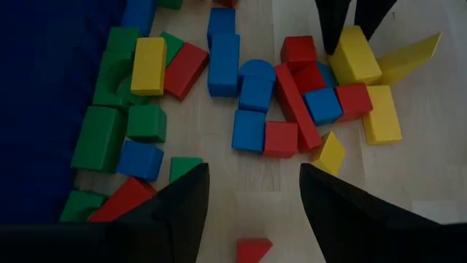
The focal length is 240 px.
1. Distance between end-effector fingertips and the small red block? Use cm.
Approximately 11.2 cm
